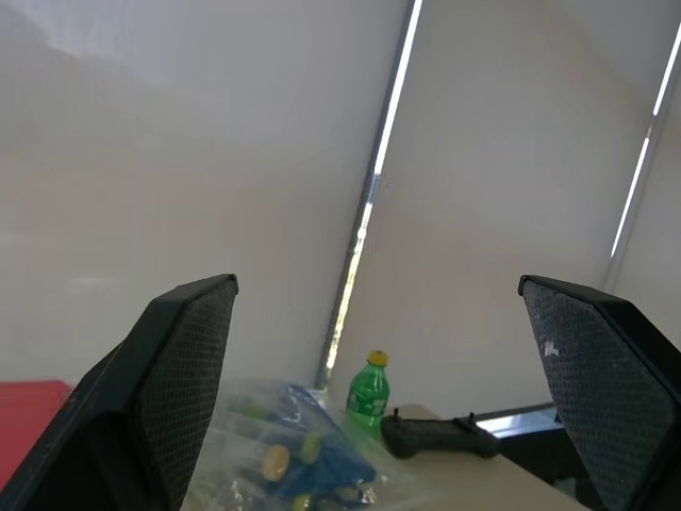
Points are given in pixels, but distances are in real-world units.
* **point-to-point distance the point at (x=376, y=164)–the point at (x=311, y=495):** 60.5 cm.
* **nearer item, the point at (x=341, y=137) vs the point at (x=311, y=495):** The point at (x=311, y=495).
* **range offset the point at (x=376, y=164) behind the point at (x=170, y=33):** 26.7 cm.
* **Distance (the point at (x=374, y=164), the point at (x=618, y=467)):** 81.1 cm.
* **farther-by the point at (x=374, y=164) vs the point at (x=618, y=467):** 78.1 cm.
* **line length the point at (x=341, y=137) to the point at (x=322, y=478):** 57.8 cm.
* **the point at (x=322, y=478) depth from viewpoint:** 47.6 cm.
